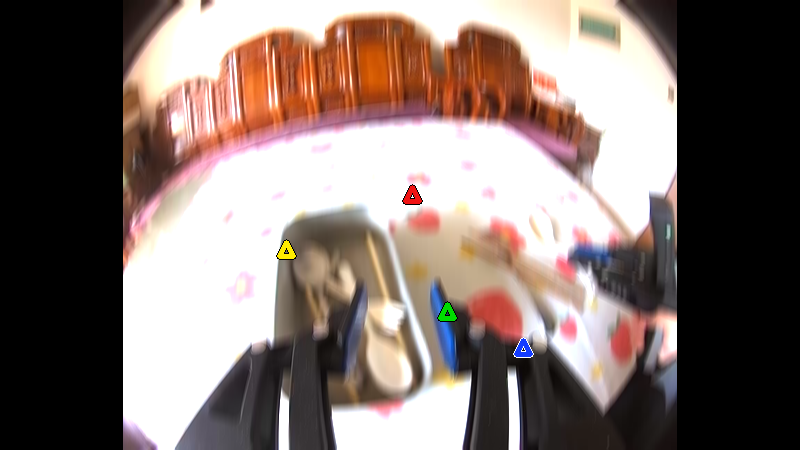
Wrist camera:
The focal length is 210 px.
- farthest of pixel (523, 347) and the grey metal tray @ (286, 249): the grey metal tray @ (286, 249)
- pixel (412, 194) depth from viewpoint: 349 mm
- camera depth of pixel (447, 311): 93 mm
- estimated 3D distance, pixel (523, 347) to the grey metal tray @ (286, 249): 236 mm
